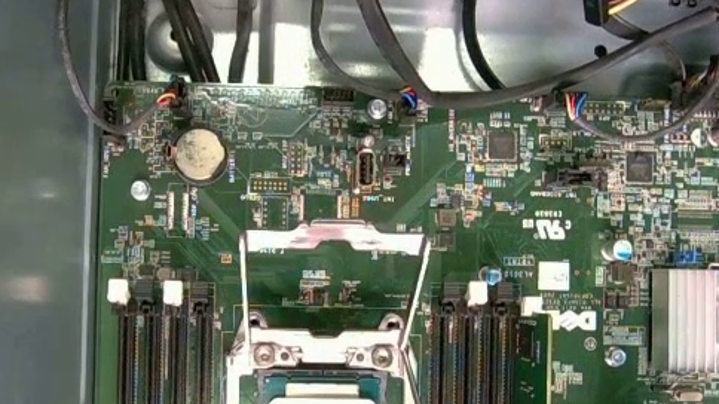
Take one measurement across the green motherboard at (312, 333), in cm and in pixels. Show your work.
True span: about 22.5 cm
Edge pixels: (97, 333), (649, 333)
Apparent span = 649 - 97 = 552 px
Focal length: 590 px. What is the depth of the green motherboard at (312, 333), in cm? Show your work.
Distance = focal length * true span / apparent span = 590 * 22.5 / 552 = 24.0 cm
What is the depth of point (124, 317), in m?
0.228
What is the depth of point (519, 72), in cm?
25.5
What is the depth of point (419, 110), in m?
0.240
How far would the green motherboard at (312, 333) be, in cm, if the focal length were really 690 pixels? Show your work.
Distance = focal length * true span / apparent span = 690 * 22.5 / 552 = 28.1 cm
